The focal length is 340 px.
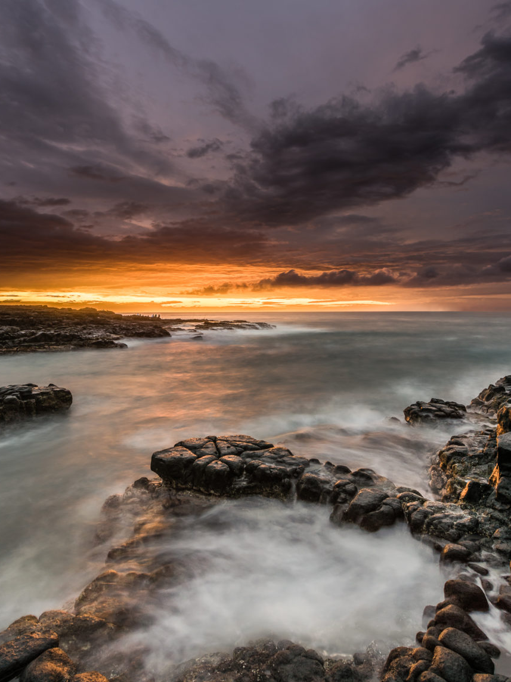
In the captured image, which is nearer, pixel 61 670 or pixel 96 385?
pixel 61 670

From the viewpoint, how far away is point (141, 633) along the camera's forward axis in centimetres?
406

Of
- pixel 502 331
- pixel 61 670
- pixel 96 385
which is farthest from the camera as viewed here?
pixel 502 331

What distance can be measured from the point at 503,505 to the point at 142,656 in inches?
217

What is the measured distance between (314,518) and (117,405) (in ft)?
35.4

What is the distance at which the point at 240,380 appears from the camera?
66.1 ft

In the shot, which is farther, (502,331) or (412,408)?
(502,331)

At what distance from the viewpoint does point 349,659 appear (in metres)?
3.70

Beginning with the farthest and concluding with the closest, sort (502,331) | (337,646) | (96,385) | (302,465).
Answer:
1. (502,331)
2. (96,385)
3. (302,465)
4. (337,646)

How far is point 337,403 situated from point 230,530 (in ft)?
32.0

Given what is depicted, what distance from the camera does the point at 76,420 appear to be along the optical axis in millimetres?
12466

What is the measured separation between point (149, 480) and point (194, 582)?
2.91 metres

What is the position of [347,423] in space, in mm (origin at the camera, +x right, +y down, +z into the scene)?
(3362, 3001, 12447)

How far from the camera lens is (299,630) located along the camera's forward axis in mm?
4126

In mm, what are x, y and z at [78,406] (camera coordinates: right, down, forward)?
(-7078, 2656, 14050)

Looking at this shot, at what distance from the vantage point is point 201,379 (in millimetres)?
20182

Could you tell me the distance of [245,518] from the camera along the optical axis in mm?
6434

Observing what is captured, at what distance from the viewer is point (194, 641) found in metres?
4.03

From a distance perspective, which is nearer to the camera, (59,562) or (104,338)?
(59,562)

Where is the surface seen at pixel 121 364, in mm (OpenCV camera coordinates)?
(-8991, 1650, 23434)

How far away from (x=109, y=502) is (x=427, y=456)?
789 cm

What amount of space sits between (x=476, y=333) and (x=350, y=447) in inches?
2052

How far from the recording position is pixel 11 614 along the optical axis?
4.67m
